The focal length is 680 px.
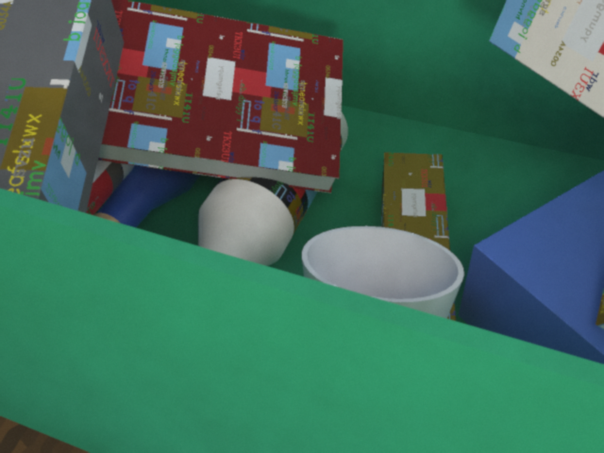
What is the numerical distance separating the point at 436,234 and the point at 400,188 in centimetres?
5.4

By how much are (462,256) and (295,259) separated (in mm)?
128

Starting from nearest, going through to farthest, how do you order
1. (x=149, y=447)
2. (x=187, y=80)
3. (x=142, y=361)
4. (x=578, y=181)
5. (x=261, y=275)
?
(x=261, y=275) → (x=142, y=361) → (x=149, y=447) → (x=187, y=80) → (x=578, y=181)

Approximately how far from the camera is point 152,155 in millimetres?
467

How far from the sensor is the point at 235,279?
22.9cm

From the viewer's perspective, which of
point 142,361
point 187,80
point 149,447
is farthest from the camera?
point 187,80

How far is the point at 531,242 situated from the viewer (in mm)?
428

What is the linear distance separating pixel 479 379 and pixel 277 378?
83 mm

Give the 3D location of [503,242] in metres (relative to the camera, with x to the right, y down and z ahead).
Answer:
(0.127, 0.010, 0.429)

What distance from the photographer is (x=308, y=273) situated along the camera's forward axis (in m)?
0.36

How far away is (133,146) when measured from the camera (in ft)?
1.50

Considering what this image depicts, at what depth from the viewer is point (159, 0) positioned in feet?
2.17

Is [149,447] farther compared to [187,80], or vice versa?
[187,80]

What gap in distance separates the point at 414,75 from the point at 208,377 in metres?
0.40

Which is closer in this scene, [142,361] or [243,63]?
[142,361]

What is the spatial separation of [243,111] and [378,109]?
0.20 meters

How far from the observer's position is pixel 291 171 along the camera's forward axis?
1.557 feet

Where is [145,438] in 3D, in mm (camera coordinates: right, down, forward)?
(-84, 114, 366)

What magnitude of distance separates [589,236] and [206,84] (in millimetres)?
280

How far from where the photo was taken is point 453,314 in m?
0.43

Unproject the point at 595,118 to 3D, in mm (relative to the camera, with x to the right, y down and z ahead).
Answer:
(246, -91, 570)

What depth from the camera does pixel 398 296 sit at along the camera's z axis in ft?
1.36

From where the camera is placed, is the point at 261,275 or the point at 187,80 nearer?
the point at 261,275
